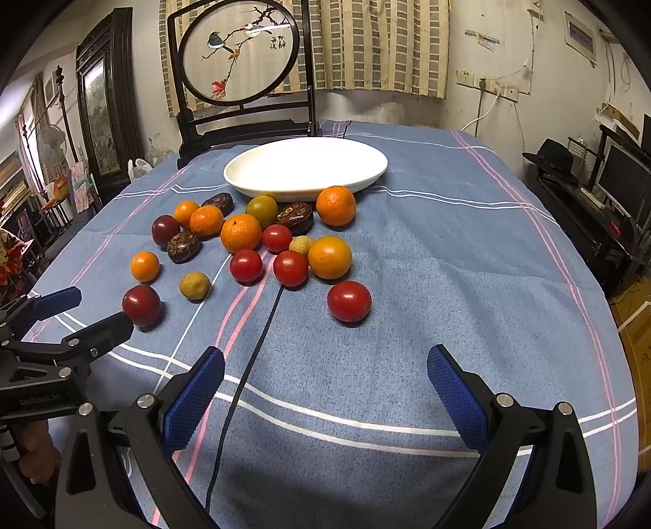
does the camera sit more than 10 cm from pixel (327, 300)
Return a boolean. True
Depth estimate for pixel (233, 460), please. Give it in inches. 4.5 in.
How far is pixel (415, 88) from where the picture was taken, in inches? 30.7 in.
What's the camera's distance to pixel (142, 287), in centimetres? 18.1 cm.
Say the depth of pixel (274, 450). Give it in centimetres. 12.1 cm.
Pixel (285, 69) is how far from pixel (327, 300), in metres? 0.527 m.
